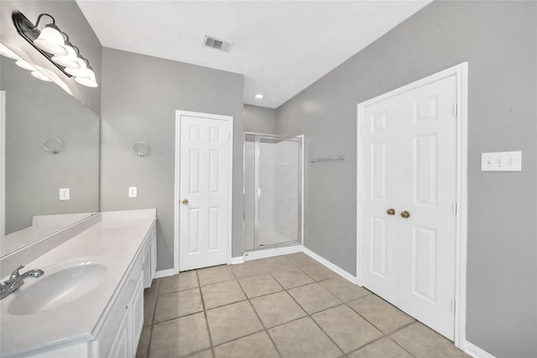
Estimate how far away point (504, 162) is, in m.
1.292
